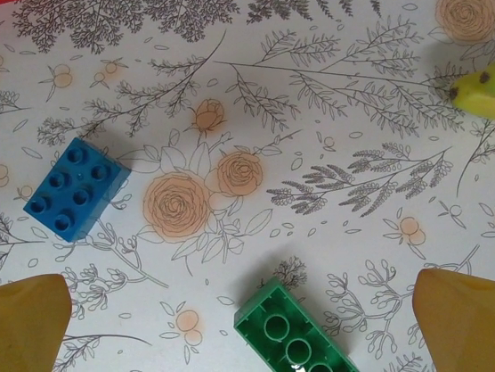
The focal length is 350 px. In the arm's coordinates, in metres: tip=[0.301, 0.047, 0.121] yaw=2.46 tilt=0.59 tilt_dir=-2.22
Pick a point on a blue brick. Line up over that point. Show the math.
Blue brick: pixel (77, 186)
Spot straight below the gripper: (245, 247)
Error right in the image ~ -0.089 m
Error up in the image ~ 0.036 m
Image right, in the arm's axes = (cos(yaw), sin(yaw)) = (cos(2.46), sin(2.46)) = (-0.777, 0.630)
Image up, in the arm's axes = (-sin(yaw), cos(yaw)) = (-0.630, -0.777)
Move = error right * image right + error up * image up = -0.089 * (-0.777, 0.630) + 0.036 * (-0.630, -0.777) = (0.046, -0.084) m
Target = tip + move = (0.301, 0.047) + (0.046, -0.084) = (0.347, -0.037) m
Length of the move = sqrt(0.046**2 + (-0.084)**2) = 0.096 m
Lined up before the move (within 0.02 m)? 0.096 >= 0.02, so no
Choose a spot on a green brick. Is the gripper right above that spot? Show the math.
Green brick: pixel (294, 336)
Spot straight below the gripper: (245, 247)
Error right in the image ~ 0.024 m
Error up in the image ~ -0.042 m
Image right, in the arm's axes = (cos(yaw), sin(yaw)) = (cos(2.46), sin(2.46)) = (-0.777, 0.630)
Image up, in the arm's axes = (-sin(yaw), cos(yaw)) = (-0.630, -0.777)
Move = error right * image right + error up * image up = 0.024 * (-0.777, 0.630) + (-0.042) * (-0.630, -0.777) = (0.008, 0.048) m
Target = tip + move = (0.301, 0.047) + (0.008, 0.048) = (0.309, 0.095) m
Length of the move = sqrt(0.008**2 + 0.048**2) = 0.049 m
Lined up (within 0.02 m)? 0.049 >= 0.02, so no
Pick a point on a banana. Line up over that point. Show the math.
Banana: pixel (490, 86)
Spot straight below the gripper: (245, 247)
Error right in the image ~ 0.122 m
Error up in the image ~ 0.080 m
Image right, in the arm's axes = (cos(yaw), sin(yaw)) = (cos(2.46), sin(2.46)) = (-0.777, 0.630)
Image up, in the arm's axes = (-sin(yaw), cos(yaw)) = (-0.630, -0.777)
Move = error right * image right + error up * image up = 0.122 * (-0.777, 0.630) + 0.080 * (-0.630, -0.777) = (-0.145, 0.015) m
Target = tip + move = (0.301, 0.047) + (-0.145, 0.015) = (0.156, 0.062) m
Length of the move = sqrt((-0.145)**2 + 0.015**2) = 0.146 m
Lined up before the move (within 0.02 m)? 0.146 >= 0.02, so no
